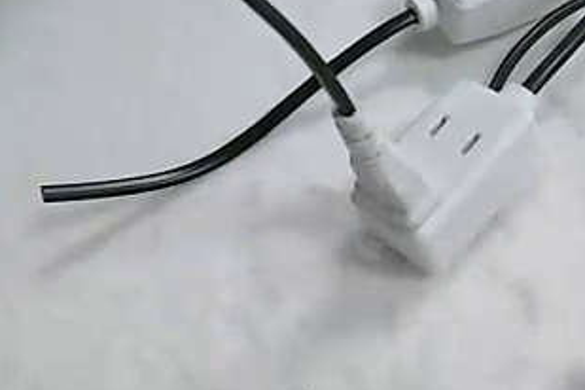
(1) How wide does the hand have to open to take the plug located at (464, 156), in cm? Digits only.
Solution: 3.4
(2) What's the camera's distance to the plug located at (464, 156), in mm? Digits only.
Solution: 221
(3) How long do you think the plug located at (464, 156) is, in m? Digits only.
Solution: 0.057
